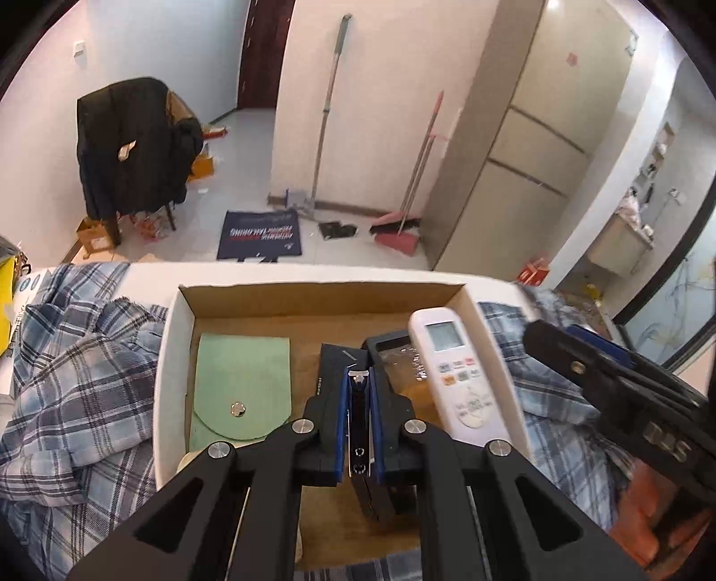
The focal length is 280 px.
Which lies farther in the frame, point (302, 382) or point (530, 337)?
point (302, 382)

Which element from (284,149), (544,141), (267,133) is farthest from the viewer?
(267,133)

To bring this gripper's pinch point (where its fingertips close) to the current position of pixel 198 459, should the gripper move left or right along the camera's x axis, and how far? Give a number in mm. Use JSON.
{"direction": "left", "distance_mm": 45}

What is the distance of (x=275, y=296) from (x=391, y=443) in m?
0.149

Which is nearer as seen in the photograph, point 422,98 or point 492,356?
point 492,356

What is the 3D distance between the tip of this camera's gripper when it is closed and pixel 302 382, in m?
0.075

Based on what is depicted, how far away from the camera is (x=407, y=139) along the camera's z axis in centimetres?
125.8

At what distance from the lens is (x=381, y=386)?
0.337ft

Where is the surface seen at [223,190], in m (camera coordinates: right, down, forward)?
(-0.900, -0.748, 1.587)

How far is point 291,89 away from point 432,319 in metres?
1.414

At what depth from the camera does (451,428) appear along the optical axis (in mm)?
139

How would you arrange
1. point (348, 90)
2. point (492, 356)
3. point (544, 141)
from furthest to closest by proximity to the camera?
point (348, 90) > point (544, 141) > point (492, 356)

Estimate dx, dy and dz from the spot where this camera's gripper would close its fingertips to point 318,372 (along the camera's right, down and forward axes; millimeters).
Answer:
(-26, 13, 52)

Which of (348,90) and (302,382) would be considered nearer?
(302,382)

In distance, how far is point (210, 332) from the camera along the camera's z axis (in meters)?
0.191

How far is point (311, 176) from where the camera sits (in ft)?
4.680

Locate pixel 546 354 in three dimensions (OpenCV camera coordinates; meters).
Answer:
(0.093, 0.026, 0.111)

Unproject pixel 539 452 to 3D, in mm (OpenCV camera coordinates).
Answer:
(173, 144, 189)

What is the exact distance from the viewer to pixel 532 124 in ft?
2.407

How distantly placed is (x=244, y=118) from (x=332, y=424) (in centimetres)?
385.8

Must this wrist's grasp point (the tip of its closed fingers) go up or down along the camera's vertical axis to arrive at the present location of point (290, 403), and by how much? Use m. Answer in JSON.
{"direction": "down", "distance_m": 0.034}

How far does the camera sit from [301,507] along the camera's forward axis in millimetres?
137

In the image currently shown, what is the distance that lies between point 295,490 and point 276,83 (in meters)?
4.203

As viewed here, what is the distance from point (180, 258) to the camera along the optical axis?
1162 millimetres

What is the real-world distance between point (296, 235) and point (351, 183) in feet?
1.427

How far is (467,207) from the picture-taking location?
3.533 ft

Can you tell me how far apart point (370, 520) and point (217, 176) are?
7.105 feet
